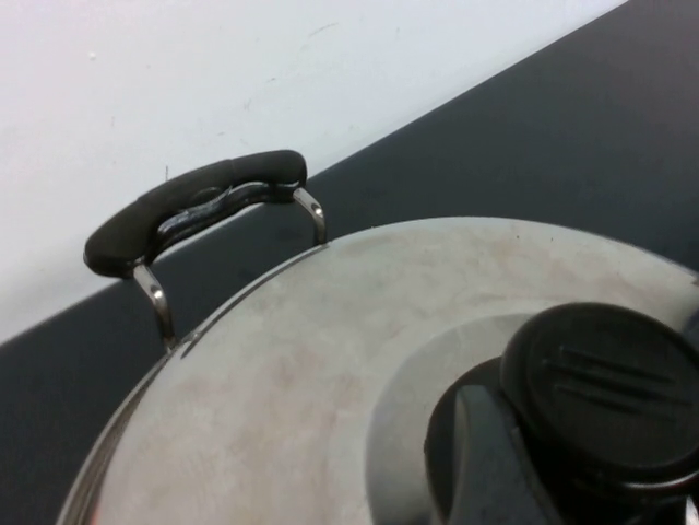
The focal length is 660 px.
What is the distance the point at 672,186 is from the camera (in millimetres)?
490

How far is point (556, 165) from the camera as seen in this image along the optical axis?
50.6 cm

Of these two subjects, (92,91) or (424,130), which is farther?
(424,130)

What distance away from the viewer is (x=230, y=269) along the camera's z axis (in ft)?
1.394

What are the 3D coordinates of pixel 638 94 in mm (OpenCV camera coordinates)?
(258, -156, 586)

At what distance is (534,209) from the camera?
1.532ft

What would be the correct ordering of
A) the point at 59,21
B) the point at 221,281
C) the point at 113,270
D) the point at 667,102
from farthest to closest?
1. the point at 667,102
2. the point at 221,281
3. the point at 59,21
4. the point at 113,270

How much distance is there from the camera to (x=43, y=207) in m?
0.352

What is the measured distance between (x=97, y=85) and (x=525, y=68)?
0.422m

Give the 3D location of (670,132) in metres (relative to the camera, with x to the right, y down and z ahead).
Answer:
(0.264, -0.113, 0.541)

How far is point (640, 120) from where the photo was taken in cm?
55.5

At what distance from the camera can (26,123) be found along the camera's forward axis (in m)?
0.315

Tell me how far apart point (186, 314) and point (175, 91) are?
0.129 meters

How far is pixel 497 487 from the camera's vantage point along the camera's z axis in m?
0.079

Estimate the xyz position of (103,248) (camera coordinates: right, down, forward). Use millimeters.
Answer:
(-61, -6, 168)

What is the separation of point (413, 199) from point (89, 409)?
0.834ft

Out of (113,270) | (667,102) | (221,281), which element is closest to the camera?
(113,270)

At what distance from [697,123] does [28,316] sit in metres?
0.526

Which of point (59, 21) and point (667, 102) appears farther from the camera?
point (667, 102)

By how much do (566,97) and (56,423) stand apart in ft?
1.558

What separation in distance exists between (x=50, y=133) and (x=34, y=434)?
0.151 metres

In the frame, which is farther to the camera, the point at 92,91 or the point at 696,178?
the point at 696,178

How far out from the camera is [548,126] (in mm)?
546
